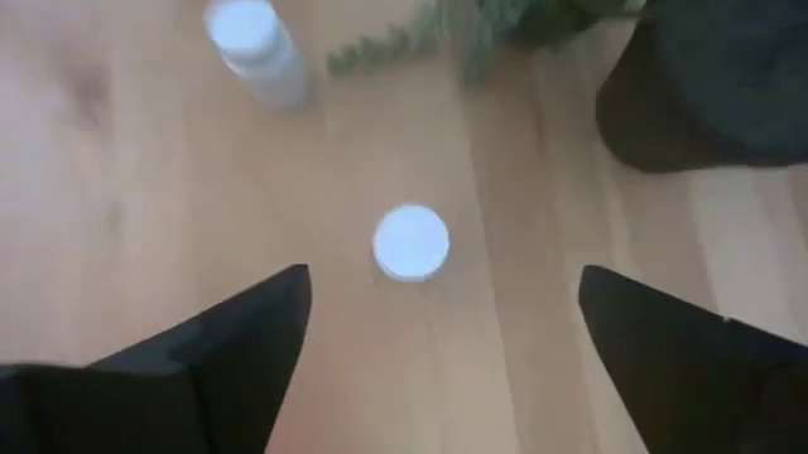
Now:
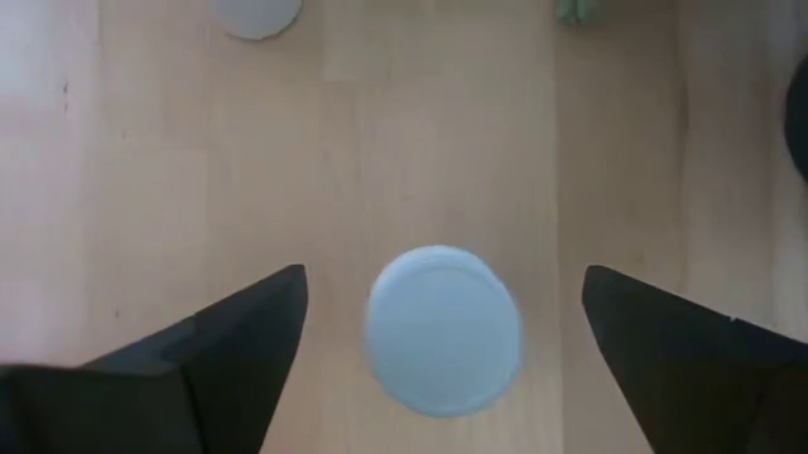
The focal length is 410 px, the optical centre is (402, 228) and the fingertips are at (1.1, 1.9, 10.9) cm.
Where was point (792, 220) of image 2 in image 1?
[614, 189]
